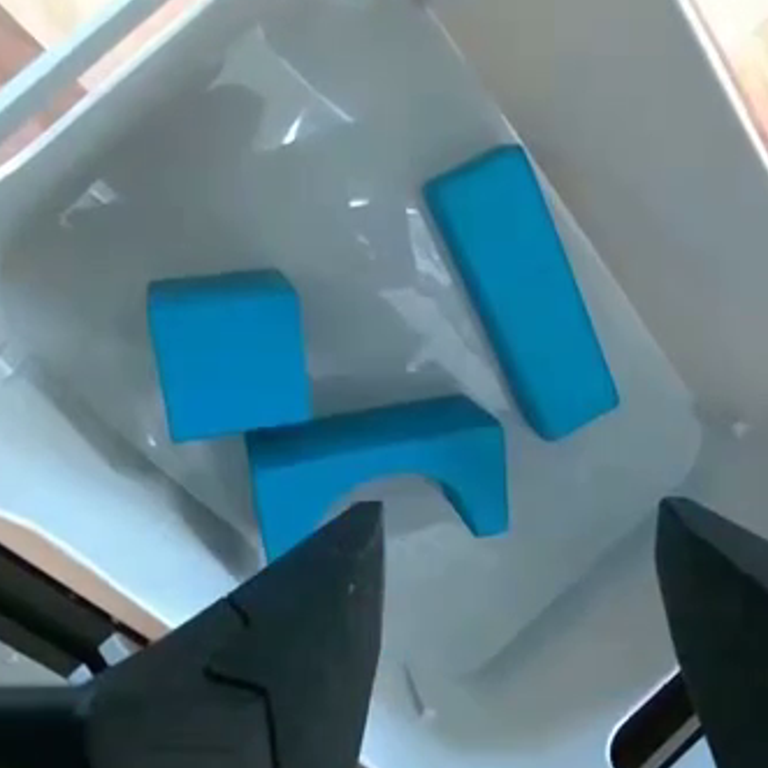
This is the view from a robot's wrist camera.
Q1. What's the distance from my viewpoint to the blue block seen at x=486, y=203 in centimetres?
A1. 18.0

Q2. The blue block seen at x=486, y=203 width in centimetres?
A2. 2.5

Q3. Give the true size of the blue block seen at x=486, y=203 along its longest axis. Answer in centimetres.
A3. 7.5

